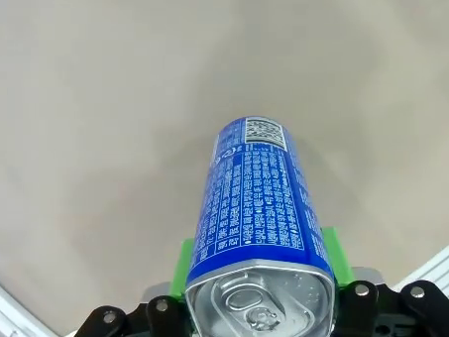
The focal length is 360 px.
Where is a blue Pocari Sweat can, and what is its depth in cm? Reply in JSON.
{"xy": [261, 280], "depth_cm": 10.3}
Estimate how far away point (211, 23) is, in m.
0.227
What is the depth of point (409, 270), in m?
0.308
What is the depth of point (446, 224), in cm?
29.3
